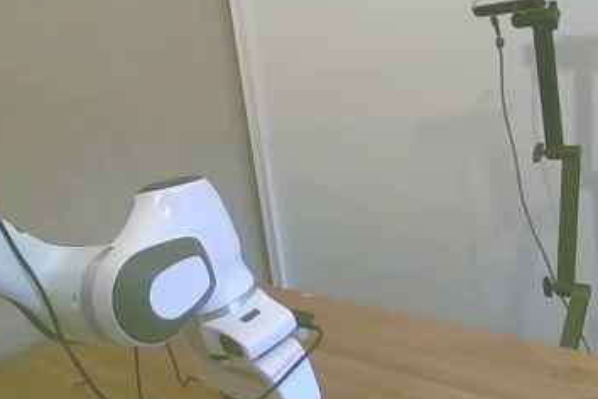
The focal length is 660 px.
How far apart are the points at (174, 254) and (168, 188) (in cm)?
7.2
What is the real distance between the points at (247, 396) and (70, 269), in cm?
23.0
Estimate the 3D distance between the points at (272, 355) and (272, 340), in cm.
1.5
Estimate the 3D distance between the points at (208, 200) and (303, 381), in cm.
19.7
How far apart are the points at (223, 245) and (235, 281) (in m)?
0.040
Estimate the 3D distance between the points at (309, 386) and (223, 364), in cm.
11.9
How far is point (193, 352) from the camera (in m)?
0.765
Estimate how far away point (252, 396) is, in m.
0.692
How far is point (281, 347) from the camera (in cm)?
64.1
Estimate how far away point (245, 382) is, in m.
0.690
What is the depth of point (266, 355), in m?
0.633
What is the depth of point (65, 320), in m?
0.613
